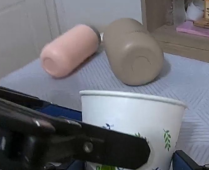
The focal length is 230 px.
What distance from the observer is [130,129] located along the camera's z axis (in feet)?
0.358

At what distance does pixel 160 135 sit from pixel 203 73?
0.834 feet

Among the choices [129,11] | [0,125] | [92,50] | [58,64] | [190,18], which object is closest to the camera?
[0,125]

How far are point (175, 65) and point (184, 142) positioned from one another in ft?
0.551

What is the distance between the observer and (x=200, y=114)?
25.6 cm

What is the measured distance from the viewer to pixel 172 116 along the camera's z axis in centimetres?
11.4

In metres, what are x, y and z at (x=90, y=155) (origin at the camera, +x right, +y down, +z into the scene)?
(-0.007, 0.031, 0.100)

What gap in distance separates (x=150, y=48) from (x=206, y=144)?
14.1 cm

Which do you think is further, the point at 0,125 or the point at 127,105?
the point at 127,105

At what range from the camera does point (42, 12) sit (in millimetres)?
1405

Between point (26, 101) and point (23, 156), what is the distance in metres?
0.111

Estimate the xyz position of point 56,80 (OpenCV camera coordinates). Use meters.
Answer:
(-0.079, -0.008, 0.375)

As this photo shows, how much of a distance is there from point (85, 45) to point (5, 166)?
0.333 metres

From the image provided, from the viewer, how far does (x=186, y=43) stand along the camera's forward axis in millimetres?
668

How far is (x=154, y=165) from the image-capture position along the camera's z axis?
0.368ft

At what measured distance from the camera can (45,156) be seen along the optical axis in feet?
0.249

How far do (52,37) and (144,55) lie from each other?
132.2 centimetres

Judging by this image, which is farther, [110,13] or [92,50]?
[110,13]

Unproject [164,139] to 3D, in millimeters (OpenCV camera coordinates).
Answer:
(30, 28, 113)

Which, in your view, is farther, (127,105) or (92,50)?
(92,50)

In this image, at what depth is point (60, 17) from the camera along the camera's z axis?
59.05 inches

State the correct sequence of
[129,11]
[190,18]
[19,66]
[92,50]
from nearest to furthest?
[92,50], [190,18], [129,11], [19,66]

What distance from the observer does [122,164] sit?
0.106 m
